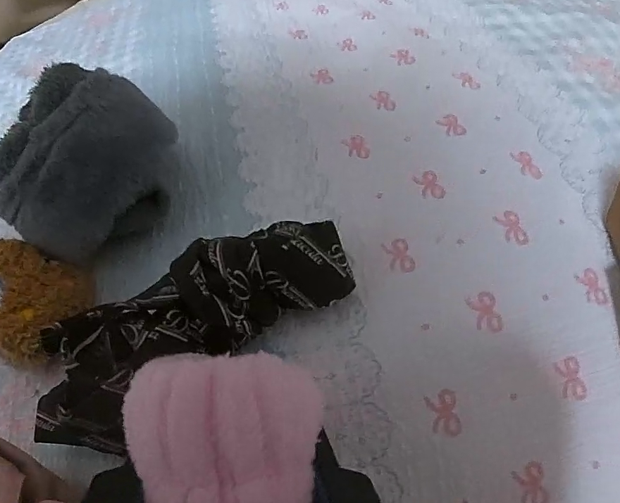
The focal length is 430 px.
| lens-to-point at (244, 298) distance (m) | 0.131 |
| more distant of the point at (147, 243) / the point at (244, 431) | point at (147, 243) |
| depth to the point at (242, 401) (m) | 0.088 |
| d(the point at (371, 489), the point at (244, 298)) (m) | 0.070 |
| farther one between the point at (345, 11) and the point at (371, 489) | point at (345, 11) |
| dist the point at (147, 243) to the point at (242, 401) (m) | 0.116 |
